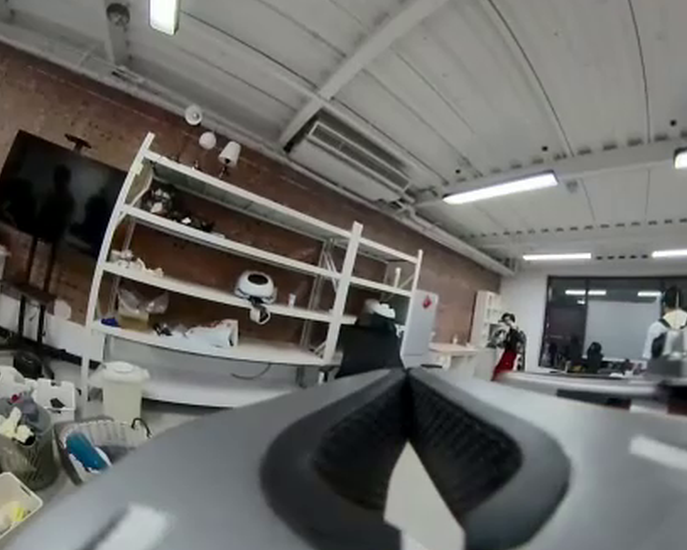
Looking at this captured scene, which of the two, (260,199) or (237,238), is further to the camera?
(237,238)

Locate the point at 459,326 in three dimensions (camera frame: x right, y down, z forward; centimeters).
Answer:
(224.1, 105.9, 461.3)

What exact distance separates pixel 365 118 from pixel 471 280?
399.2cm

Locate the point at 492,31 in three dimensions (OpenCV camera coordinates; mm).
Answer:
(792, -1428, 915)

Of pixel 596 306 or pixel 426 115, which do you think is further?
pixel 596 306

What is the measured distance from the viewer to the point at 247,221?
102.34 inches

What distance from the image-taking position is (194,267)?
2.382 meters

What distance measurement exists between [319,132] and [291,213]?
0.805m

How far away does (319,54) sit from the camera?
59.26 inches

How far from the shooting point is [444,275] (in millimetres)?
4318

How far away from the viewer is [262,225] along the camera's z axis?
2681 mm

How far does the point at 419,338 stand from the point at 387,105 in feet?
8.713

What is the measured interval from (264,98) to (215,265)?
1689mm

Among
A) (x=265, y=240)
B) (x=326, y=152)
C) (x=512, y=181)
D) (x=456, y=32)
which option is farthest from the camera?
(x=265, y=240)

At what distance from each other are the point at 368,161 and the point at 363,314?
5.189 feet

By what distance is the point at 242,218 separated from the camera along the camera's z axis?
256.7 centimetres

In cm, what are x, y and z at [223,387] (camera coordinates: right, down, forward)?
(-110.7, 101.7, 222.8)

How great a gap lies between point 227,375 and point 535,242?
4670mm

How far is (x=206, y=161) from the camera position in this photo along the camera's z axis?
2364 mm

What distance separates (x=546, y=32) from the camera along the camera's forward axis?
2.473 feet

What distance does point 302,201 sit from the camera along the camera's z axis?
2907 millimetres

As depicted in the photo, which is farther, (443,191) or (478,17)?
(443,191)

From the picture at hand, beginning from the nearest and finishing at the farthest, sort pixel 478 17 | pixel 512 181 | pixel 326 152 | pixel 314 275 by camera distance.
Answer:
pixel 478 17 < pixel 512 181 < pixel 326 152 < pixel 314 275
